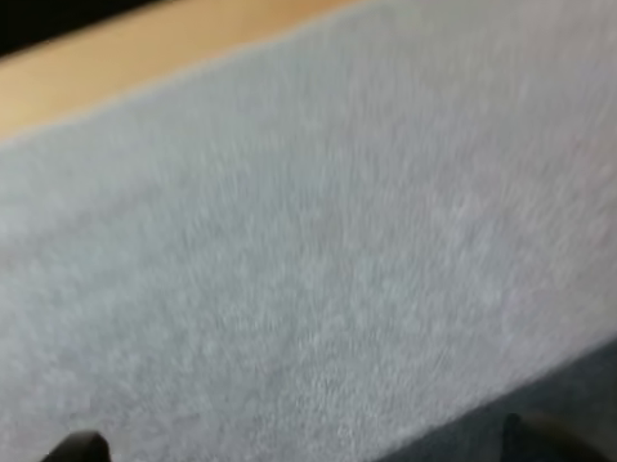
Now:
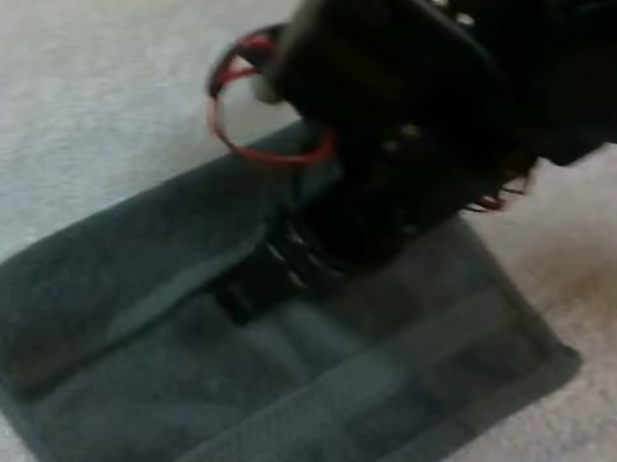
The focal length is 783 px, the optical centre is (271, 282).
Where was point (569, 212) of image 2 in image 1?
out of view
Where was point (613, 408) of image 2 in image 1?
out of view
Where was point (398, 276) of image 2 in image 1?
out of view
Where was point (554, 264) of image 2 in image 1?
out of view
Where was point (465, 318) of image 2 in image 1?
out of view
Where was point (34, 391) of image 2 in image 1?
out of view
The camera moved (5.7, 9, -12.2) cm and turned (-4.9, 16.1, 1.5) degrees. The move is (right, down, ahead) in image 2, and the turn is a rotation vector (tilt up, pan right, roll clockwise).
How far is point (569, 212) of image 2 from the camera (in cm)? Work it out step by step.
Same point in image 1: out of view, so can't triangulate
Depth by eye ≈ 46.6 cm
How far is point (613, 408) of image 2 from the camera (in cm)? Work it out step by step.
Same point in image 1: out of view, so can't triangulate
Depth by eye ≈ 41.6 cm
